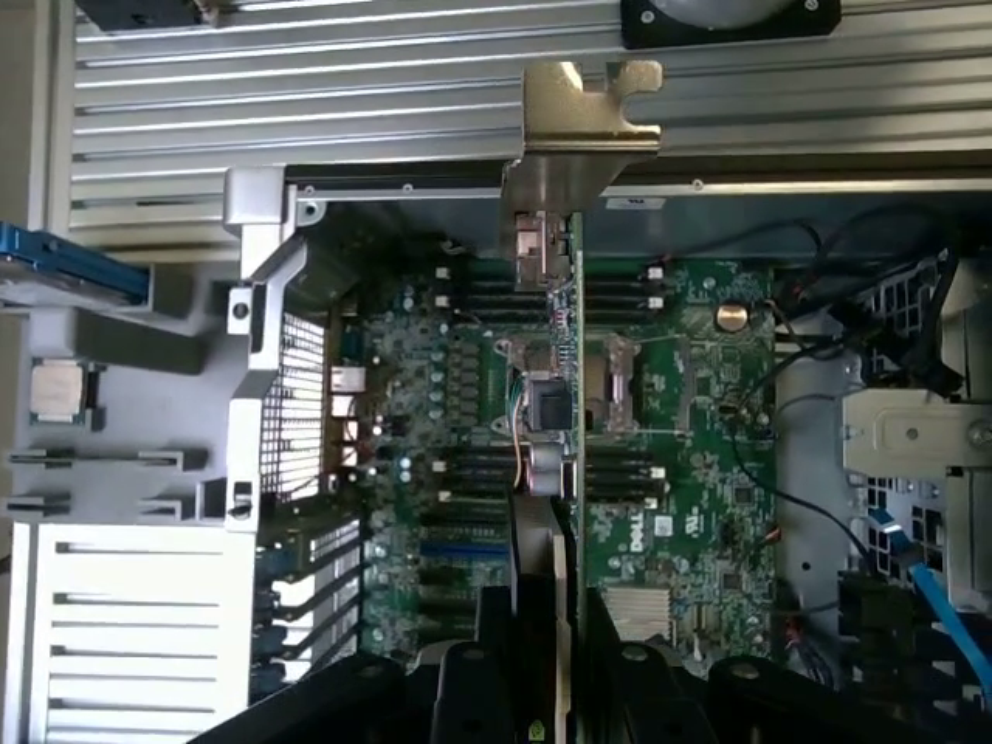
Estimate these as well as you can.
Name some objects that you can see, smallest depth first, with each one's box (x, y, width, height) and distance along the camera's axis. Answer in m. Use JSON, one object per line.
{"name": "blue plastic part", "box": [870, 508, 122, 203], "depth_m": 0.294}
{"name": "blue plastic part", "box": [250, 662, 35, 36], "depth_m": 0.314}
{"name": "blue plastic part", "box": [253, 625, 34, 32], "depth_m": 0.317}
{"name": "blue plastic part", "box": [253, 589, 26, 23], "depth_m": 0.324}
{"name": "blue plastic part", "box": [256, 547, 40, 34], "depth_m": 0.325}
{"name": "black cable", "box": [918, 245, 40, 110], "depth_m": 0.330}
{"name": "black cable", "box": [651, 219, 172, 46], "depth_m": 0.348}
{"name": "blue plastic part", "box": [0, 222, 150, 83], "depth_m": 0.353}
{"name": "green motherboard", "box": [343, 257, 432, 417], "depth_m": 0.416}
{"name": "black cable", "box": [817, 253, 93, 26], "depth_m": 0.420}
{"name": "blue plastic part", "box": [420, 542, 88, 18], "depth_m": 0.431}
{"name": "blue plastic part", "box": [339, 329, 25, 35], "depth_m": 0.443}

